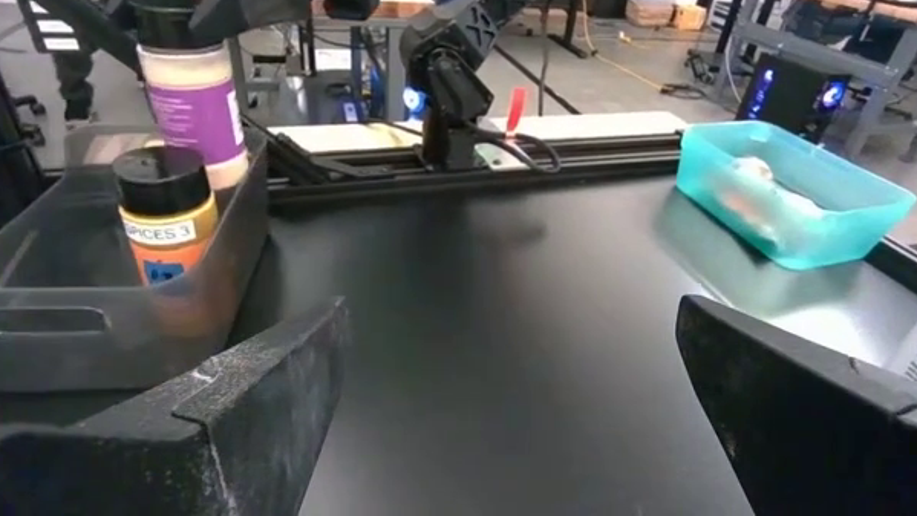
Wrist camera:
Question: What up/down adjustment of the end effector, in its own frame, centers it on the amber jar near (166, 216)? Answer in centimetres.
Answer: 2.8 cm down

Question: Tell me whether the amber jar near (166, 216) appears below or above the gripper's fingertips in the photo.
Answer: above

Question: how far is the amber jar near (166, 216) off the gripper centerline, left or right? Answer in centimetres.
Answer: 17.8 cm left

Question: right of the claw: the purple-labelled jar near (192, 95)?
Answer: no

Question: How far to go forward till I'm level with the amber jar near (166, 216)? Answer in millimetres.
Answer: 157 mm

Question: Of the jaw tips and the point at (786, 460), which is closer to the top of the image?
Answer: the jaw tips

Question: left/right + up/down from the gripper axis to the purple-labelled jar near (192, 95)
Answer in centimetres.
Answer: 17.7 cm left, 3.1 cm up

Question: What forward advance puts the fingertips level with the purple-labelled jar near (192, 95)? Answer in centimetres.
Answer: 20.1 cm

